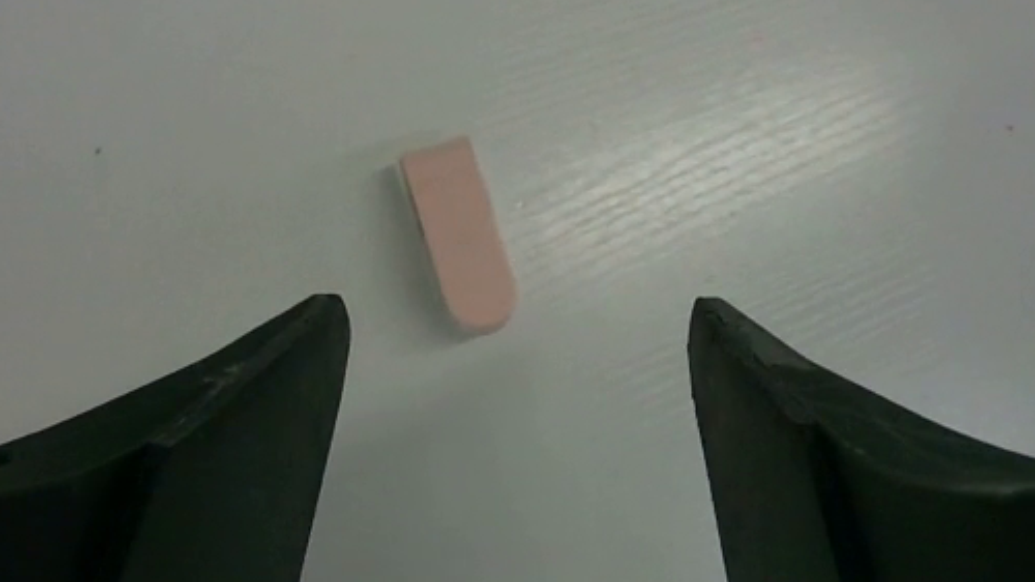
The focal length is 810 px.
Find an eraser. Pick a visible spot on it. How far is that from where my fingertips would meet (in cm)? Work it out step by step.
Where the fingertips would meet: pixel (514, 311), depth ≈ 14.9 cm
Eraser: pixel (456, 233), depth ≈ 24.9 cm
Forward = object depth - fingertip depth = 24.9 - 14.9 = 10.0 cm
Right of the fingertips ≈ -2.2 cm
Down from the fingertips ≈ -1.3 cm
Straight-line distance = sqrt(forward^2 + right^2 + down^2) = sqrt(10.0^2 + (-2.2)^2 + (-1.3)^2) = 10.3 cm
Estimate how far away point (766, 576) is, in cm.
9.6
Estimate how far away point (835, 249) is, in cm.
29.6
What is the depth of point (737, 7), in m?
0.301
